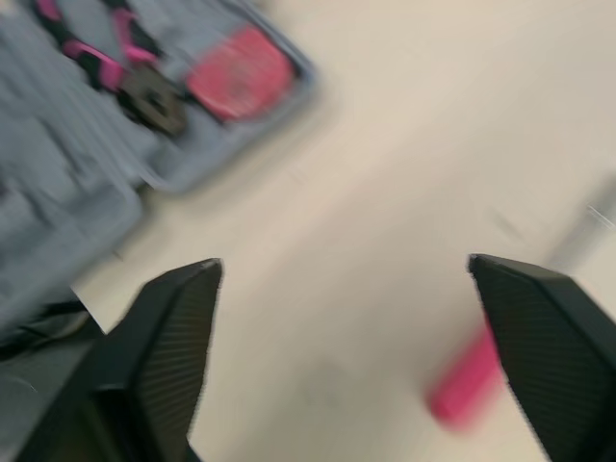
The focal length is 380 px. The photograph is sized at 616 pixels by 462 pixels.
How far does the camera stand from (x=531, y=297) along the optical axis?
0.244 feet

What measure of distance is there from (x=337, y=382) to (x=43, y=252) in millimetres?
179

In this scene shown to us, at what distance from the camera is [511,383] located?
0.083 metres

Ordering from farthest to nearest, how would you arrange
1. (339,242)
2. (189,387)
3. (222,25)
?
1. (222,25)
2. (339,242)
3. (189,387)

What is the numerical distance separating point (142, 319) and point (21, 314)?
0.622 feet

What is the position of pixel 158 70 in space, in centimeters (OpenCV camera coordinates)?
(-9.8, -10.4, 24.2)

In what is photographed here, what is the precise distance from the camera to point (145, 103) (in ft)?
0.746

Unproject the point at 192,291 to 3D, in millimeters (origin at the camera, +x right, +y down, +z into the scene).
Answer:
(-25, 13, 80)

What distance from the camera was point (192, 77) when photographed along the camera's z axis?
0.773 feet

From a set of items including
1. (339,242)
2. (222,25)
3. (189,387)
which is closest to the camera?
(189,387)

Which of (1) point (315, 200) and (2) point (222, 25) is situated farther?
(2) point (222, 25)

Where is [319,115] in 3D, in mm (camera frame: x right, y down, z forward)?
(6, -73, 238)

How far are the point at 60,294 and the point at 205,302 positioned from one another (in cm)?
16.5

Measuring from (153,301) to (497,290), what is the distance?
77mm

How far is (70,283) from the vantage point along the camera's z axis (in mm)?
208

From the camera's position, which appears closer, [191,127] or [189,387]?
[189,387]

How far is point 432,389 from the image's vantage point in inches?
7.39

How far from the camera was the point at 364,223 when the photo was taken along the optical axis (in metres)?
0.217

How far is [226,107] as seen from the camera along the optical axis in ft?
0.754

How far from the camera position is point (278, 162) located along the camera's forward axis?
0.230 metres

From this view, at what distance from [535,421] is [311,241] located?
151 mm

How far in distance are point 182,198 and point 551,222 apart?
215 mm

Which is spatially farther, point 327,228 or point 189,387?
point 327,228
